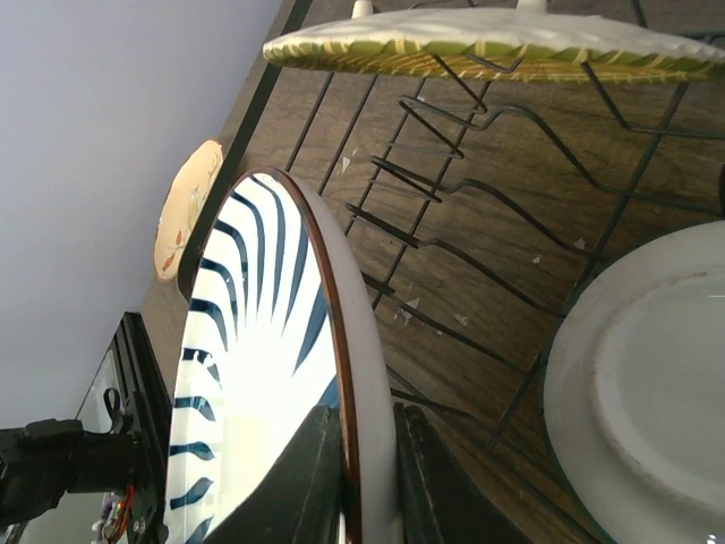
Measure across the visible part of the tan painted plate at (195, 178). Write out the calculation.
Actual size ≈ 19.4 cm
Edge pixels: (156, 272), (210, 141)
Size in the image = √((210 − 156)² + (272 − 141)²) = 142 px
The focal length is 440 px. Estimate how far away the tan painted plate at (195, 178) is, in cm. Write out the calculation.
Distance from the camera = focal length × actual size / size in the image = 440 × 19.4 / 142 = 60.1 cm
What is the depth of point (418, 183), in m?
0.31
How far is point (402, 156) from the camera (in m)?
0.34
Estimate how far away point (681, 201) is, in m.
0.19
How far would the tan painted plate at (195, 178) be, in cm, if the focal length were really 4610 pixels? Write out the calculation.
Distance from the camera = focal length × actual size / size in the image = 4610 × 19.4 / 142 = 629.8 cm
